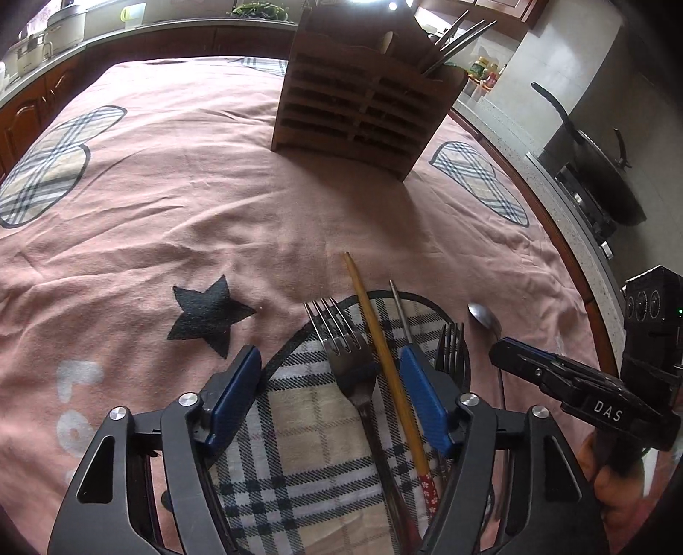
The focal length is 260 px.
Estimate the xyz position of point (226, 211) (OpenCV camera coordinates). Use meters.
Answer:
(-0.067, -0.045, 0.161)

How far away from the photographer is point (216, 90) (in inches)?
10.27

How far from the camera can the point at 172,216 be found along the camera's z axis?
0.144 metres

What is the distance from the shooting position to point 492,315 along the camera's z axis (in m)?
0.187

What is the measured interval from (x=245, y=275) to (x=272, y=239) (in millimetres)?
31

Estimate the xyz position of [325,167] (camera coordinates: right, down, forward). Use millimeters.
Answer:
(-3, -101, 222)

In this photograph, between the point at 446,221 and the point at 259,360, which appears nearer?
the point at 259,360

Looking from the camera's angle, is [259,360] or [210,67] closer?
[259,360]

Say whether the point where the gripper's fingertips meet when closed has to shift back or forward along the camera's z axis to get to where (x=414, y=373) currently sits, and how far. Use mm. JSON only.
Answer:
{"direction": "back", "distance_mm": 35}

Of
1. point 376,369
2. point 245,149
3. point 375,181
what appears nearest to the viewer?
point 376,369

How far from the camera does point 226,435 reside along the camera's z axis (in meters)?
0.070

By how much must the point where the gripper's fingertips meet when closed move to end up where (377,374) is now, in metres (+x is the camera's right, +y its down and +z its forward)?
(0.027, 0.017, 0.006)

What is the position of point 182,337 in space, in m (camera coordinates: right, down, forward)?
(-0.072, 0.028, 0.113)

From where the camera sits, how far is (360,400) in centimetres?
12.7

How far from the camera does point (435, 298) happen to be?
0.177m

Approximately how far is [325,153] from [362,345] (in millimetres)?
181

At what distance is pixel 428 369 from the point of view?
0.297ft

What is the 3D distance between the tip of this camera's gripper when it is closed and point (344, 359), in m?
0.012

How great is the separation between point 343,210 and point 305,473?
17.5 centimetres

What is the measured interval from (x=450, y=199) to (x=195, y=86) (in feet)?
1.215

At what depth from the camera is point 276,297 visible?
0.142 meters

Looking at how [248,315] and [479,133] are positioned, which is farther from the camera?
[479,133]

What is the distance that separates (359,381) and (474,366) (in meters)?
0.094

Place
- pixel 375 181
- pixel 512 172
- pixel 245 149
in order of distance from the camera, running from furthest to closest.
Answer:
1. pixel 512 172
2. pixel 375 181
3. pixel 245 149

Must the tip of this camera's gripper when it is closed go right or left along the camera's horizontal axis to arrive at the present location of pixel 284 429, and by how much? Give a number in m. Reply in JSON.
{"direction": "left", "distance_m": 0.021}

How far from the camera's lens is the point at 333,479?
0.334 ft

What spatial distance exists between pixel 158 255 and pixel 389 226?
16.7cm
